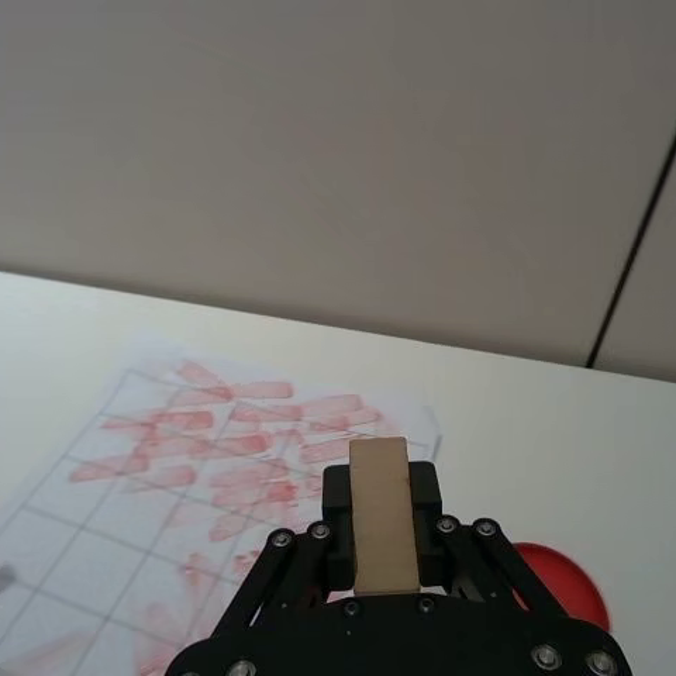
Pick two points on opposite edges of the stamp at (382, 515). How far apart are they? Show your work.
Physical size ~ 1.6 cm
Edge pixels: (352, 517), (411, 514)
Apparent size = sqrt((411 - 352)**2 + (517 - 514)**2) = 59 px
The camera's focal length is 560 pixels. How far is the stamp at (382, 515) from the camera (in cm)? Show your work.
Distance = focal length * physical size / apparent size = 560 * 1.6 / 59 = 15.2 cm
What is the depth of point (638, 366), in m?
0.35
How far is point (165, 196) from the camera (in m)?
0.35
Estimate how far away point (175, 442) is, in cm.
31.7
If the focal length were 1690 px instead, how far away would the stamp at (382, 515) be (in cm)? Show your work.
Distance = focal length * physical size / apparent size = 1690 * 1.6 / 59 = 45.8 cm
